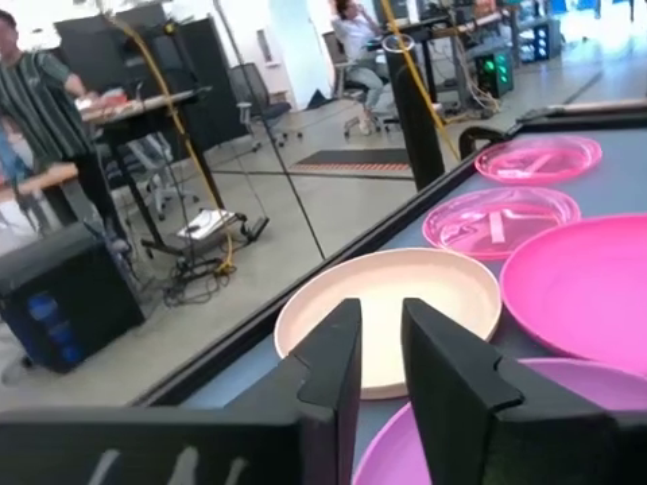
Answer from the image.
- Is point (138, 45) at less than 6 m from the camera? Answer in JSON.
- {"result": true}
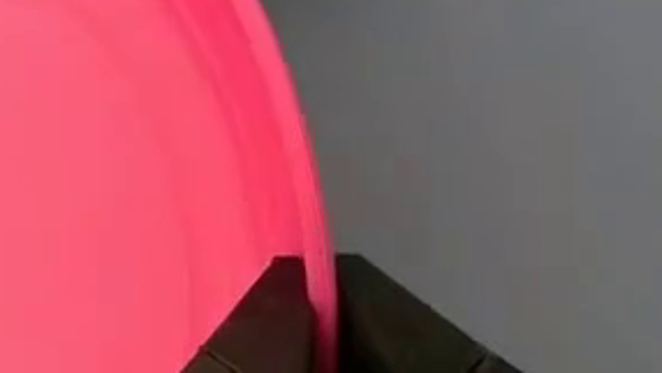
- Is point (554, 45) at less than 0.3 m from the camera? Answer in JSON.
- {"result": true}
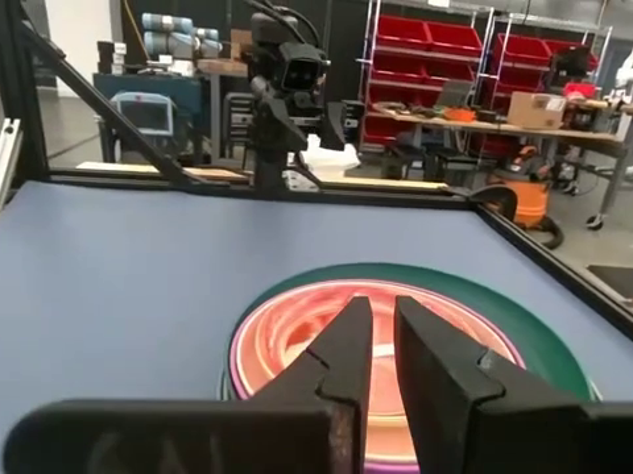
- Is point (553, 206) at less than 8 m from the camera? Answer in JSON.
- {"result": true}
